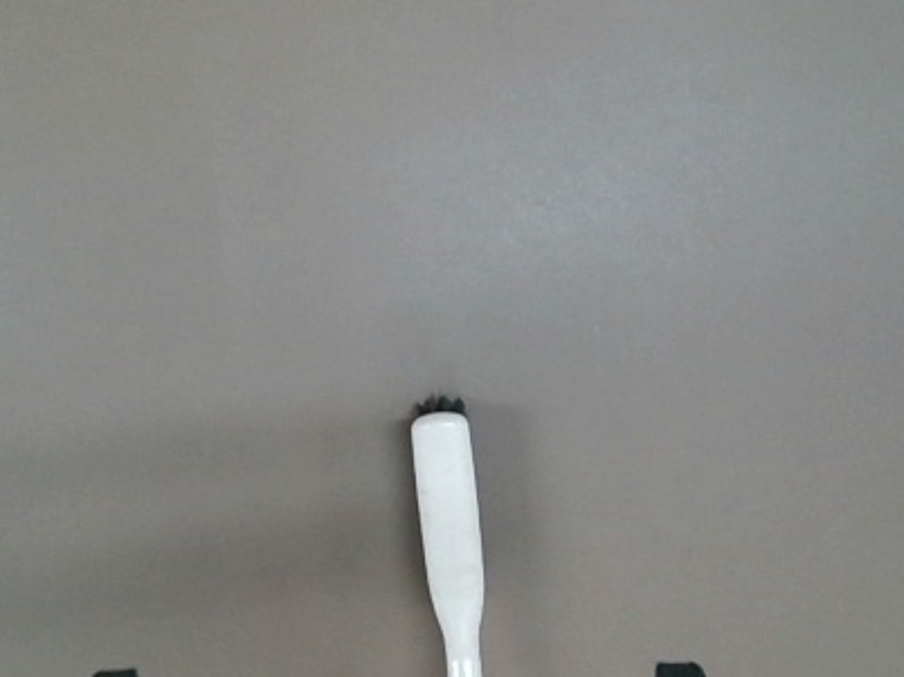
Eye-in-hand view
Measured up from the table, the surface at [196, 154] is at 0.0 centimeters.
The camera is 61.3 centimeters above the table.
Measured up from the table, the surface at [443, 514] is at 4.4 centimeters.
